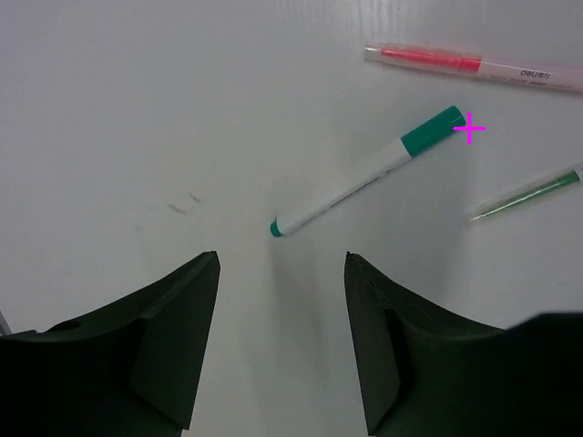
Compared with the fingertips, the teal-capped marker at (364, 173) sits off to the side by 1.8 inches right.
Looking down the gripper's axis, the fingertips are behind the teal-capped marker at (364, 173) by 2.5 inches.
